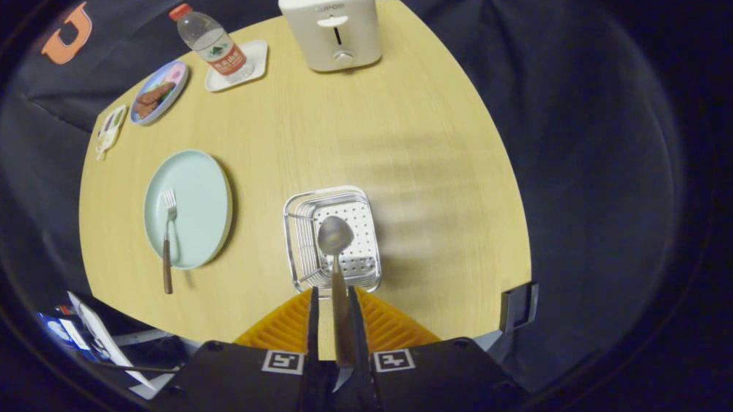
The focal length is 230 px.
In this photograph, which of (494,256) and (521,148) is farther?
(521,148)

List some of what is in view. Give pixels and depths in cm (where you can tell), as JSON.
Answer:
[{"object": "fork", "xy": [167, 273], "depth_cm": 23.2}, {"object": "wire cutlery holder", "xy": [362, 246]}, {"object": "water bottle", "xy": [211, 41]}, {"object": "table", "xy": [407, 163], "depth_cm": 29.6}, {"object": "white toaster", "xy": [333, 19], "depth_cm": 18.9}, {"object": "pale green plate", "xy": [197, 203], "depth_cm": 29.4}]

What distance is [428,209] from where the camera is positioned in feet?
0.925

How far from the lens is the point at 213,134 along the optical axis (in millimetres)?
320

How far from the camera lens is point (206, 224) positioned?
0.943 feet

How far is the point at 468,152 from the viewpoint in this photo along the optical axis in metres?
0.294

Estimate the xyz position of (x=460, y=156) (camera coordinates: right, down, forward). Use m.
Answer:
(0.129, -0.073, 0.293)

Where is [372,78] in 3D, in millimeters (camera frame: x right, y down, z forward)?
(16, -230, 321)

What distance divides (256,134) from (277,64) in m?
0.177

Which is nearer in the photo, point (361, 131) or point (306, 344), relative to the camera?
point (306, 344)

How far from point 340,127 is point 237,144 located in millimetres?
167

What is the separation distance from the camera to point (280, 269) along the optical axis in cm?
27.8

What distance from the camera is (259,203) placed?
11.62 inches

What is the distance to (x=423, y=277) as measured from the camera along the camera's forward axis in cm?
26.6

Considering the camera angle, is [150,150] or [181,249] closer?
[181,249]

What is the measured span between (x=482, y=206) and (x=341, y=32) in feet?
1.030

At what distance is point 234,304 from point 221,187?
0.200 metres

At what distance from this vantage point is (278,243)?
28.4 cm
